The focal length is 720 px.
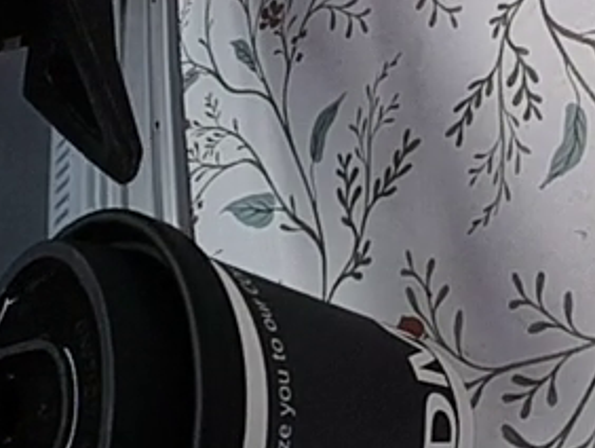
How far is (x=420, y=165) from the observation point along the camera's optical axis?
0.24m

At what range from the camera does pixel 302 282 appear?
0.27m

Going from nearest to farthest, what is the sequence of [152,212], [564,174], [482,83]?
[564,174]
[482,83]
[152,212]

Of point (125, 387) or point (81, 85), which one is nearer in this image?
point (125, 387)

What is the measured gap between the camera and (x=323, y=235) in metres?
0.26

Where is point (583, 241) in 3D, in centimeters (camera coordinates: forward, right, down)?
(19.1, 8.0, 0.5)

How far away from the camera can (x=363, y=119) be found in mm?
263

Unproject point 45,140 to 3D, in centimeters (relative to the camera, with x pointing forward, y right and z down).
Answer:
(47.1, -17.3, -5.7)

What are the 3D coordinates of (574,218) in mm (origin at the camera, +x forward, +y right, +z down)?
(194, 79, -2)

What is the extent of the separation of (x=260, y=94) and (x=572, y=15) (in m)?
0.15

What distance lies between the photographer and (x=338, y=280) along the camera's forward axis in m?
0.25

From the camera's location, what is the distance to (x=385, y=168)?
0.25m

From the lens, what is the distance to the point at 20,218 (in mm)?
475

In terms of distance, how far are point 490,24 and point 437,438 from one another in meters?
0.14

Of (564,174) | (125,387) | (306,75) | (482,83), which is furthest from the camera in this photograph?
(306,75)

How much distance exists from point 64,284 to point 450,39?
16.3 centimetres

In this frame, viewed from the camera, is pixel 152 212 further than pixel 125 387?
Yes

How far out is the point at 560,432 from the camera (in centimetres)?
18.1

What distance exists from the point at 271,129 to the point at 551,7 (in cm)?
12.9

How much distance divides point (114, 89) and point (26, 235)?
290 mm

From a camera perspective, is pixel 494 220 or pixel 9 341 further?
pixel 494 220

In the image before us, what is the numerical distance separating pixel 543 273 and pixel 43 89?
0.564 ft

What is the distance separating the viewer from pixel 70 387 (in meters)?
0.13
